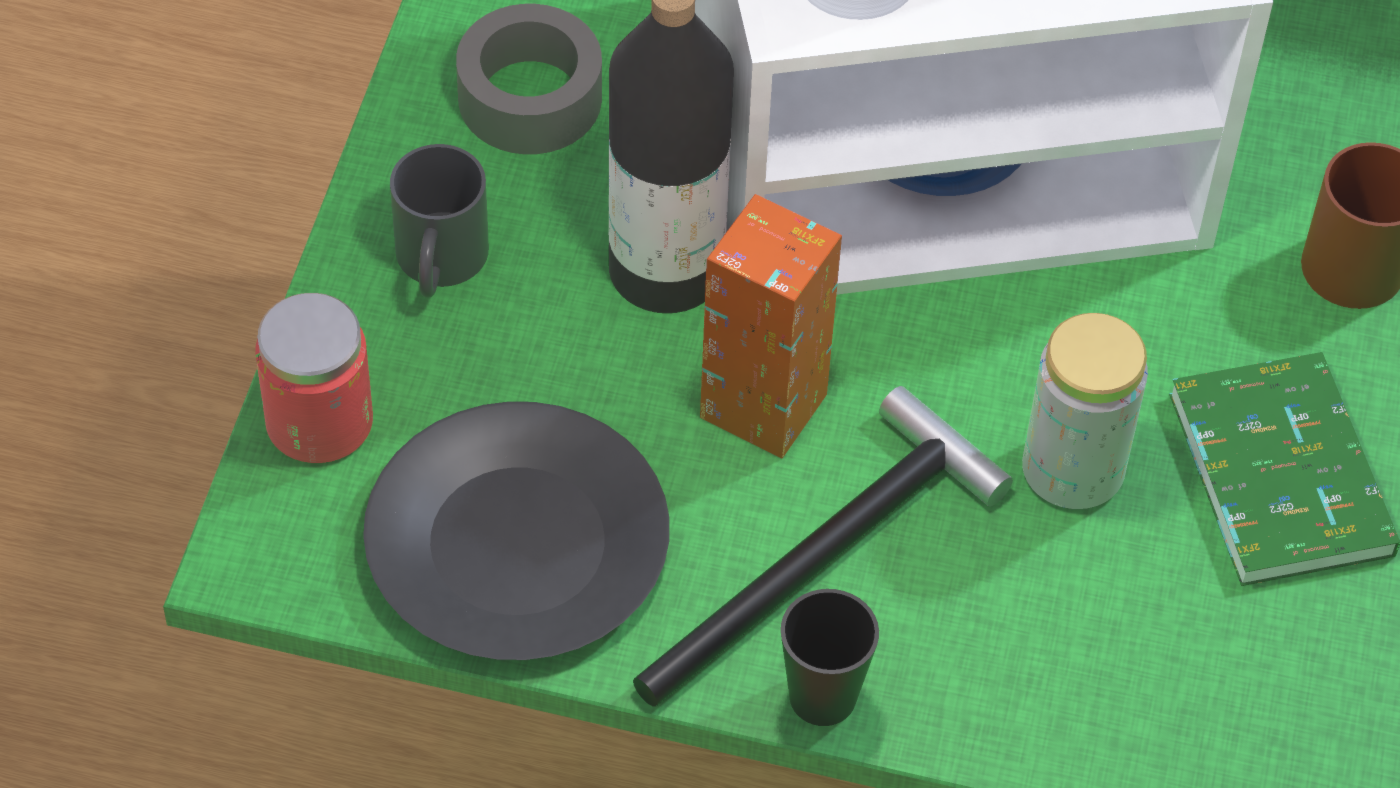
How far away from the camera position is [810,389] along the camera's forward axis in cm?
248.0

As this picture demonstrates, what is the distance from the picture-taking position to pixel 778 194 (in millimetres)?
2619

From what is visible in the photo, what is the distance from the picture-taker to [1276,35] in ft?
8.99

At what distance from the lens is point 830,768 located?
2370 millimetres

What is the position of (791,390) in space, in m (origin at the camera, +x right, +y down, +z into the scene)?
(0.065, -0.002, 2.433)

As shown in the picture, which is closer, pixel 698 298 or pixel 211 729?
pixel 698 298

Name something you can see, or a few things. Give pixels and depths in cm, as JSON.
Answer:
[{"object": "cup", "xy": [827, 653], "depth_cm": 237.9}, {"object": "box", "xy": [768, 325], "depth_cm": 237.5}]

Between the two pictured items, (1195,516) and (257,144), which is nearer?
(1195,516)

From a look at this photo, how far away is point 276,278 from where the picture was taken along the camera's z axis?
3.59m

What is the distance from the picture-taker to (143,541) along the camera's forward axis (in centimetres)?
340.4

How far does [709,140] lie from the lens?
2.42m

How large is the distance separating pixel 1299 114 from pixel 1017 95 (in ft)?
1.00

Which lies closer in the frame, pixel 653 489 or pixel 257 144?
pixel 653 489

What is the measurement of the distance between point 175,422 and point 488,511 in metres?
1.10

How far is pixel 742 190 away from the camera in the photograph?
2473 millimetres

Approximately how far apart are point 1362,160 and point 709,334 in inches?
20.71

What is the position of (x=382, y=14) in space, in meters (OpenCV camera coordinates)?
(-0.354, -0.423, 3.804)

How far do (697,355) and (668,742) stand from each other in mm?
826
